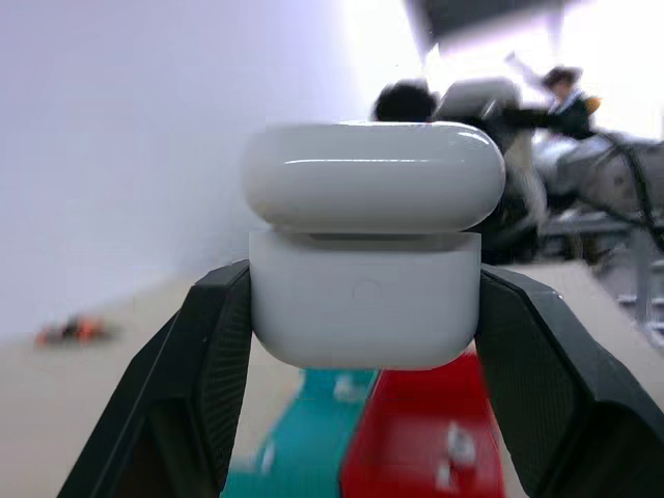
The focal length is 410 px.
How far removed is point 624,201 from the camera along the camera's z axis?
303mm

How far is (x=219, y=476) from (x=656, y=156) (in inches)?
16.33

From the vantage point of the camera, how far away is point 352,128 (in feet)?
0.260

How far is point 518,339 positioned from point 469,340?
0.017 meters

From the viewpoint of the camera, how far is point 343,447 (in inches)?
10.38

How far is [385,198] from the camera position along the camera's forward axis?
0.247 feet

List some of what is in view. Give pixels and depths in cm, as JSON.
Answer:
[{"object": "lid", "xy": [374, 177], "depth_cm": 7.4}]

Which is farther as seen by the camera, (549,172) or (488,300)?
(549,172)

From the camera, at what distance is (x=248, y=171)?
7.8 cm

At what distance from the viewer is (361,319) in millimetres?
87

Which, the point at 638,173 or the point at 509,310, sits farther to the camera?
the point at 638,173

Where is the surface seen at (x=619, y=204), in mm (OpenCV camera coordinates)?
(218, -35, 306)

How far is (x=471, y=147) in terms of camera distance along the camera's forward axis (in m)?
0.076

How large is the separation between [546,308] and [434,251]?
0.024 meters

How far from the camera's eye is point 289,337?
89 millimetres

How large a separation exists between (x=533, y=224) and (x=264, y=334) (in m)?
0.207

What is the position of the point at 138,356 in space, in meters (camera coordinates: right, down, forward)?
(-0.031, 0.017, 0.065)
